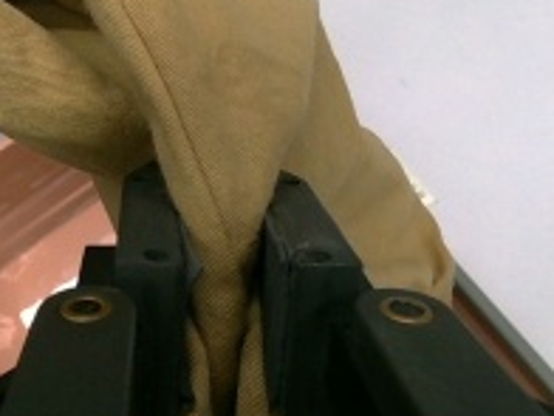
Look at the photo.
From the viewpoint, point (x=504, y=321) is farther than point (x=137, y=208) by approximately 195 mm.
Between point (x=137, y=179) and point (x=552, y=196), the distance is 256 mm.
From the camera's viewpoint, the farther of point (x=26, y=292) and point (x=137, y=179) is point (x=26, y=292).
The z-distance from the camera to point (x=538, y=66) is 334 mm.
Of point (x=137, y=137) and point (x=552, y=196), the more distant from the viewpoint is point (x=552, y=196).
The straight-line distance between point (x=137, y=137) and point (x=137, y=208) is 20 mm.
